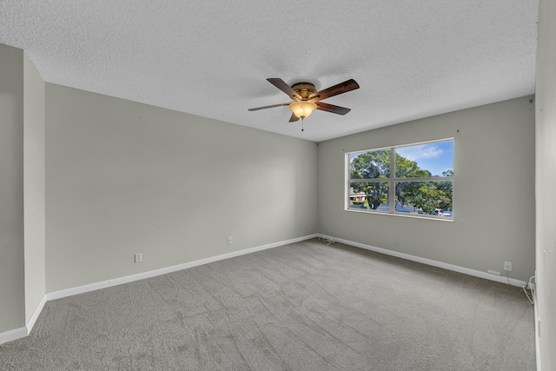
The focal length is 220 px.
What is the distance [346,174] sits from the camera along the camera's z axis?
499 cm

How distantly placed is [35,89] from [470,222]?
549 centimetres

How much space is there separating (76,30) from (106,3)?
0.50 m

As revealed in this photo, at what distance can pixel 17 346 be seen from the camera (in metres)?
1.82

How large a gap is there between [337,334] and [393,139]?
3434mm

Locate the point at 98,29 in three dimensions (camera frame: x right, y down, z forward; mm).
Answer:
(-1328, -1157, 1661)

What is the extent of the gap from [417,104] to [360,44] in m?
1.80

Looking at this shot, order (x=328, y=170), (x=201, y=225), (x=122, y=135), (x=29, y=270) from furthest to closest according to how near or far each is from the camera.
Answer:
1. (x=328, y=170)
2. (x=201, y=225)
3. (x=122, y=135)
4. (x=29, y=270)

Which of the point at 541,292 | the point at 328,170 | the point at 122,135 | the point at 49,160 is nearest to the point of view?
the point at 541,292

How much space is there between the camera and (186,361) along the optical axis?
1.67 m

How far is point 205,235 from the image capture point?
3.71 m

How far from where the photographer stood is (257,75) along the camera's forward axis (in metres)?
2.29

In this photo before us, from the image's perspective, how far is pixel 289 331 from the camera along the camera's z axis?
202cm

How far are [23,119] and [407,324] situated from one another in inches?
154

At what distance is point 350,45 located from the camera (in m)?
1.82

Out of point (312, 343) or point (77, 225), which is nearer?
point (312, 343)

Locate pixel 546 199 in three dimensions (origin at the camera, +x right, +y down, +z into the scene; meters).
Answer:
(1.42, 0.07, 1.19)

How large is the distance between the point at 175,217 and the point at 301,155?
3.02 metres

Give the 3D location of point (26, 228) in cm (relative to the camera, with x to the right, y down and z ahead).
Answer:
(-223, 38, 199)

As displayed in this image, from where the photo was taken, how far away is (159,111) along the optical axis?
3.26 meters

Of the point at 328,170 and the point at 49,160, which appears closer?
the point at 49,160

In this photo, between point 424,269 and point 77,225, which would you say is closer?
point 77,225

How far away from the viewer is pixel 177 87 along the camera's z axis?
2605 millimetres
